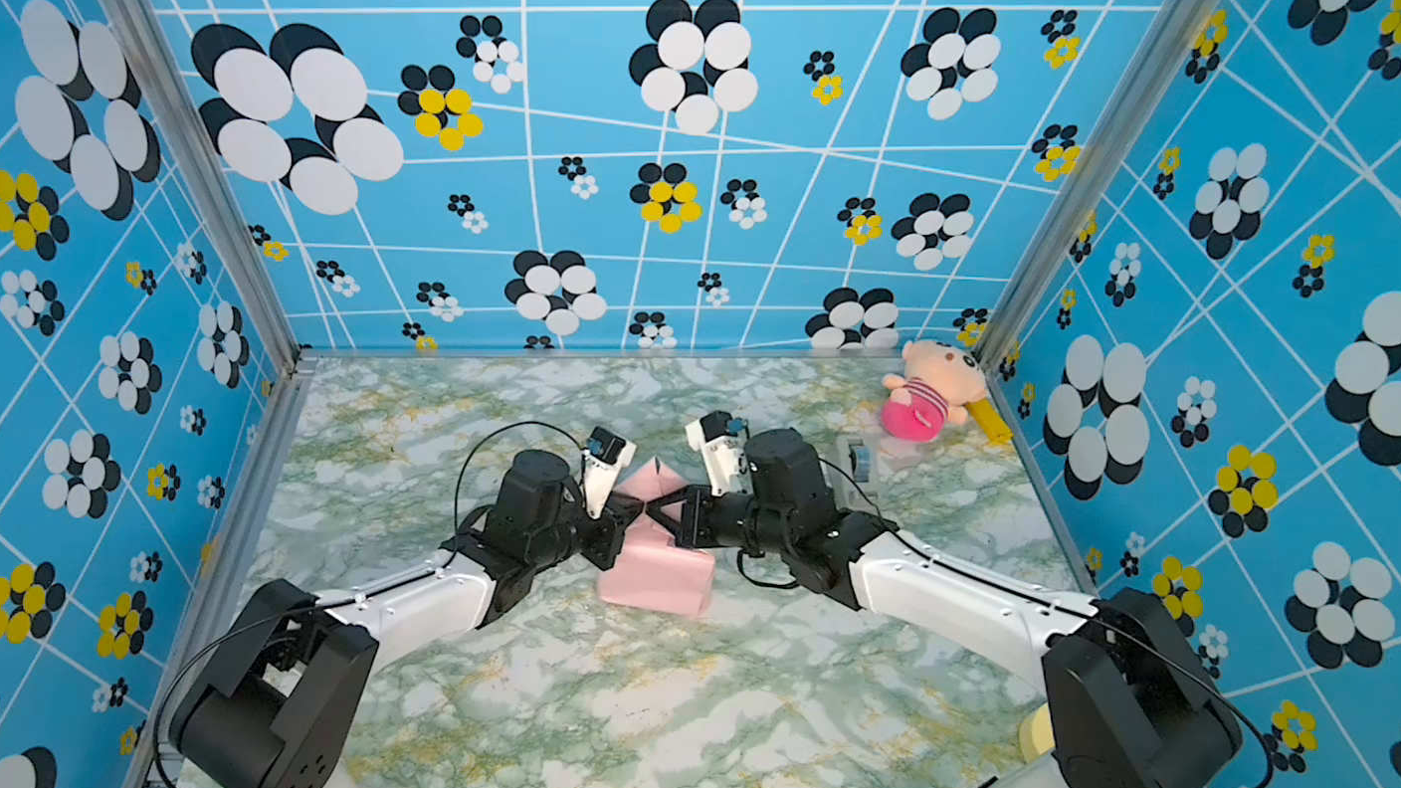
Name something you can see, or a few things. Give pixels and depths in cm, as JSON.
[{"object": "pink plush pig toy", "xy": [937, 384], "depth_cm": 109.5}]
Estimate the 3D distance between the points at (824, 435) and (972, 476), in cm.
21.5
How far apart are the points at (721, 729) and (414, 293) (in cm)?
79.0
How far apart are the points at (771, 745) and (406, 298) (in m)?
0.843
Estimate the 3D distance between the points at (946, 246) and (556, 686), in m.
0.852
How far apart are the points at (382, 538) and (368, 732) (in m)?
0.258
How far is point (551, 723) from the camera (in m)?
0.855
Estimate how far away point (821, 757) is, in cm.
83.0
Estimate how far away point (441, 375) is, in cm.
120.7
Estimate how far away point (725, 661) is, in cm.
90.3
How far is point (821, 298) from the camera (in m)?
1.193
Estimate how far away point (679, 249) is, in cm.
111.8
